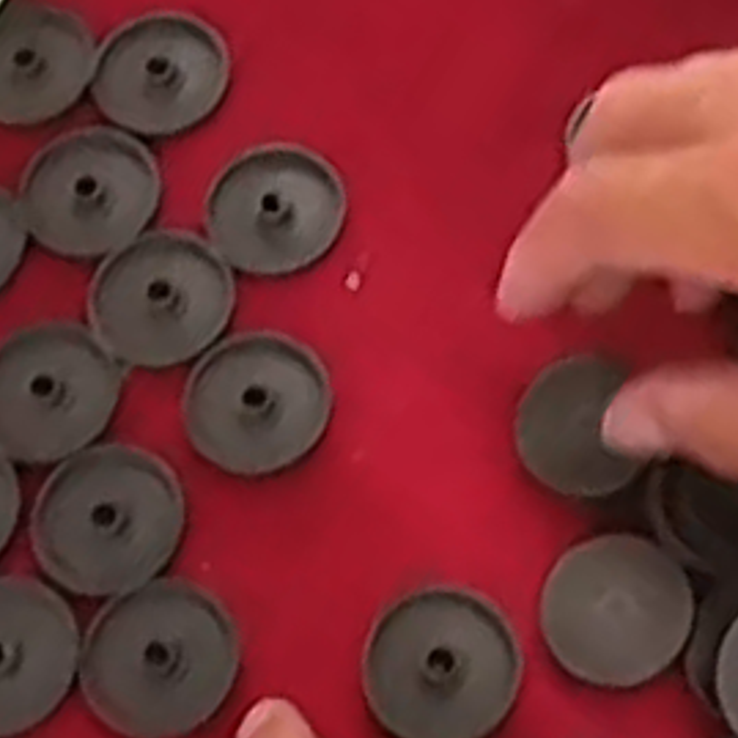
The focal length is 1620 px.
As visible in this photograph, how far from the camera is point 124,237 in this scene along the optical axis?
0.394 metres

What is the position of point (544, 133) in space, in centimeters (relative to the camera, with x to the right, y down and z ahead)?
(4.3, -5.8, 39.6)

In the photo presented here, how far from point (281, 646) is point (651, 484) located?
0.287 feet

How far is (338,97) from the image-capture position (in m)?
0.402

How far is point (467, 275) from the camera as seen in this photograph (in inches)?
15.17

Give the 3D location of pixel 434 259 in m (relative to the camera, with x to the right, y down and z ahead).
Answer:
(0.016, -0.026, 0.388)

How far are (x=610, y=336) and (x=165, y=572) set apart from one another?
0.367ft

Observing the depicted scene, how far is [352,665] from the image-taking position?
0.354 meters

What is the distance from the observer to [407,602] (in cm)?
35.9

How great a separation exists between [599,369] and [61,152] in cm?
14.4

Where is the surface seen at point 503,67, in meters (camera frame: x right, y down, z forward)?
(0.034, -0.076, 0.403)

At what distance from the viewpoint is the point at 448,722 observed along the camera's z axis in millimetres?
348

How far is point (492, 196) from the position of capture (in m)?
0.391

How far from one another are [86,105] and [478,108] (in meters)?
0.098

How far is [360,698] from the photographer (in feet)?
1.151

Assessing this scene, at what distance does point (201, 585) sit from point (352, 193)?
100 mm

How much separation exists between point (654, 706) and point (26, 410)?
0.156 metres

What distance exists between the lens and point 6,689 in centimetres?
36.0
